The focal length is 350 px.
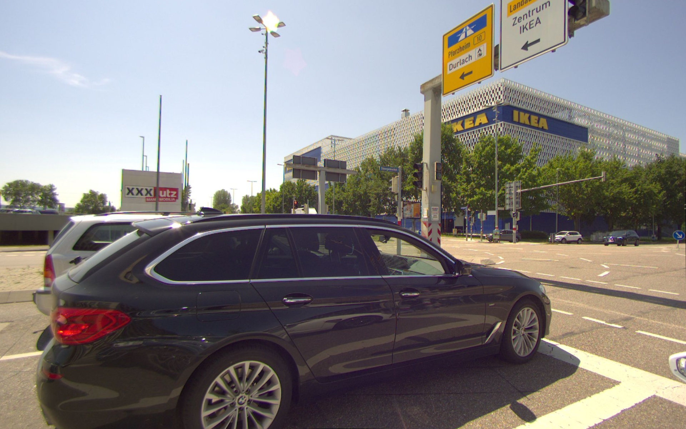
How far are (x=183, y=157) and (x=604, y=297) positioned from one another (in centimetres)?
4590

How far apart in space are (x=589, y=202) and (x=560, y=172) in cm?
848

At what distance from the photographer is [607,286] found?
306 inches

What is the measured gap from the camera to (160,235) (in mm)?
2303

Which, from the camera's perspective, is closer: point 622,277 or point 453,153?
point 622,277

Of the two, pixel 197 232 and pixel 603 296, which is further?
pixel 603 296

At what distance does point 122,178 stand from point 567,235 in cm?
4980

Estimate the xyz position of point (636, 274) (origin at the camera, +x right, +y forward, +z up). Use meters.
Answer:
(8.18, 9.88, -1.53)

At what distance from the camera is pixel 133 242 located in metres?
2.22

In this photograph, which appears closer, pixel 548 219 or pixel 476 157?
pixel 476 157

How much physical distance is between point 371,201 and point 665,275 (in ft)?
207

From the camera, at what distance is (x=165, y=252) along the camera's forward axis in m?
2.25

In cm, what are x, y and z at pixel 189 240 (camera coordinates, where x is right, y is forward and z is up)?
(-102, 229, -15)

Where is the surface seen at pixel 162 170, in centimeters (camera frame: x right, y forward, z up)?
(-1745, 3357, 430)

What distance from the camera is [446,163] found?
66.0 metres

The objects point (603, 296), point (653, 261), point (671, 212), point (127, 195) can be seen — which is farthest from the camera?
point (671, 212)

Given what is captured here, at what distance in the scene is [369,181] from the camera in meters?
74.5

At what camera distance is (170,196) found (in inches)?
1331

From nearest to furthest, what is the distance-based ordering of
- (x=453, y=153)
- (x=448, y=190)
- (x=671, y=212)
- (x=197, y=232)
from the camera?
(x=197, y=232)
(x=448, y=190)
(x=453, y=153)
(x=671, y=212)

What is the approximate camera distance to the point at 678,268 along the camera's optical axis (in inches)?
444

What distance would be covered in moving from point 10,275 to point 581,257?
1828 centimetres

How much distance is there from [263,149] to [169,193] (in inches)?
619

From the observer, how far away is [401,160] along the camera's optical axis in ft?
257
